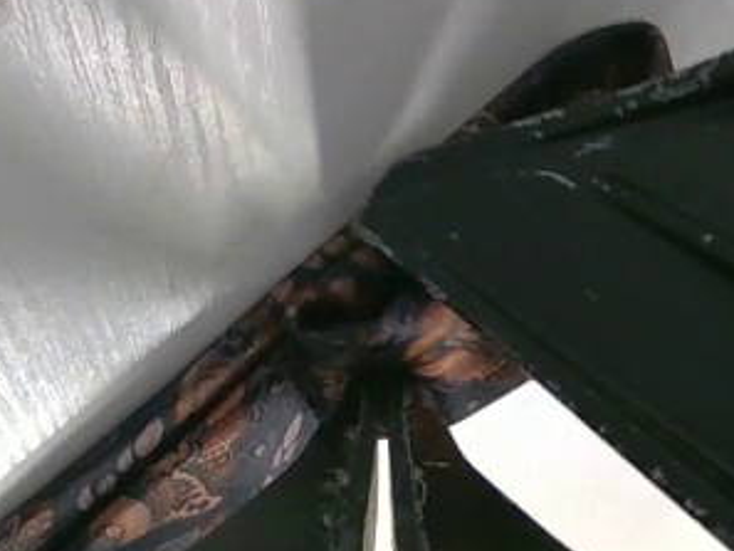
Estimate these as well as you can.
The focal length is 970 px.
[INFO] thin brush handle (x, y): No thin brush handle visible.
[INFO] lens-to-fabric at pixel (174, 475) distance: 0.14 m.
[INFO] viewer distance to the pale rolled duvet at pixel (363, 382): Not in frame.
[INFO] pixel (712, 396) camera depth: 0.10 m.
